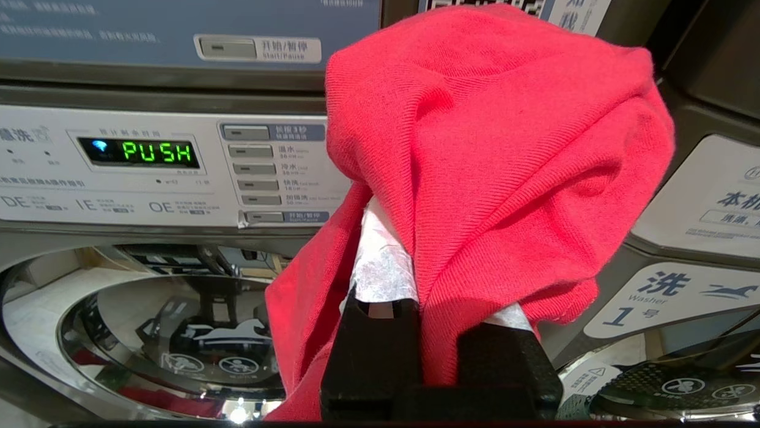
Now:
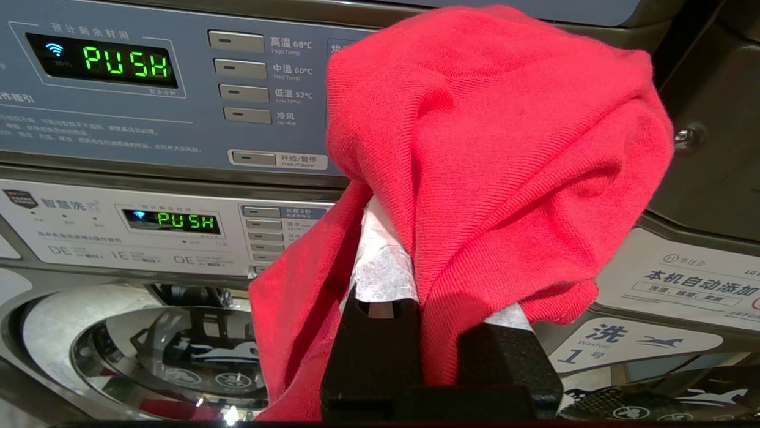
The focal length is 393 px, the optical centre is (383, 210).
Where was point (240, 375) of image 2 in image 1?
[246, 359]
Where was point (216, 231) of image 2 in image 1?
[194, 164]
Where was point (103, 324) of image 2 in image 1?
[93, 303]
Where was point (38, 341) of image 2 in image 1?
[21, 324]
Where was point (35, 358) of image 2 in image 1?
[21, 346]
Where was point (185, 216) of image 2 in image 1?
[155, 145]
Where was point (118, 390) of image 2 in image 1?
[112, 381]
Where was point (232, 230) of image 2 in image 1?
[212, 161]
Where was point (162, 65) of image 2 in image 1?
out of view
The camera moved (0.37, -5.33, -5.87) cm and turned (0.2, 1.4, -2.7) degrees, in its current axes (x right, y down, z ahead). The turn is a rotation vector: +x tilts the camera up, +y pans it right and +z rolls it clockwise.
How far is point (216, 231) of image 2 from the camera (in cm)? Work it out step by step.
In image 1: (194, 164)
Lens distortion: small
Corrected for the turn = (194, 164) rotated by (-0.2, -1.4, 2.7) degrees = (185, 156)
Shift in y = 156 − 231 = -75 px
Pixels from centre = 156 − 210 = -54 px
Depth = (focal length × move down − pixels from centre × move ahead) ÷ shift = (393 × (-5.33) − (-54) × (-5.87)) ÷ (-75) = (-2094.69 − 316.98) ÷ (-75) = -2411.67 ÷ (-75) = 32.2 cm
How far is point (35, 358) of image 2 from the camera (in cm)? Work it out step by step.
In image 1: (21, 346)
Lens distortion: small
Corrected for the turn = (21, 346) rotated by (-0.2, -1.4, 2.7) degrees = (-4, 333)
Shift in x = -4 − 35 = -39 px
Pixels from centre = -4 − 383 = -387 px
Depth = (focal length × move right − pixels from centre × move ahead) ÷ shift = (393 × 0.37 − (-387) × (-5.87)) ÷ (-39) = (145.41 − 2271.69) ÷ (-39) = -2126.28 ÷ (-39) = 54.5 cm
